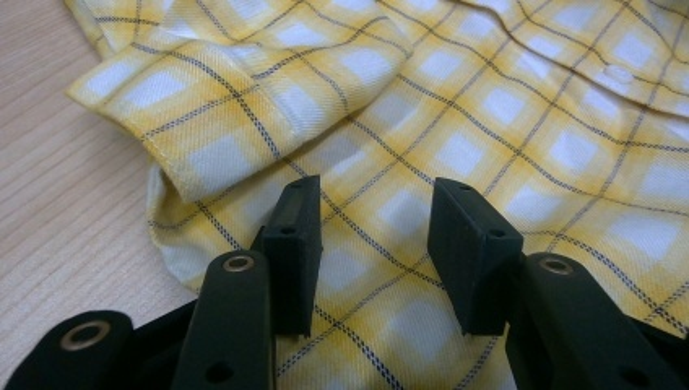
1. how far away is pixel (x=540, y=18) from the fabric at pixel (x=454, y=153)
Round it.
9 centimeters
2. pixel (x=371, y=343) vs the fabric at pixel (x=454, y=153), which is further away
the fabric at pixel (x=454, y=153)
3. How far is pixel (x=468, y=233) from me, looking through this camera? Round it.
7 centimeters
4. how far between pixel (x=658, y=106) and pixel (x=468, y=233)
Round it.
12 centimeters
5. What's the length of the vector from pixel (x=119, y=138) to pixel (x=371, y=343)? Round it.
11 centimeters
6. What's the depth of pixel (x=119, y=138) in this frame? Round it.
12 centimeters
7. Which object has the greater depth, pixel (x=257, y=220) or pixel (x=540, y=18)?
pixel (x=540, y=18)
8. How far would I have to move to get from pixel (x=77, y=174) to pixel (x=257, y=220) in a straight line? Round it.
6 centimeters
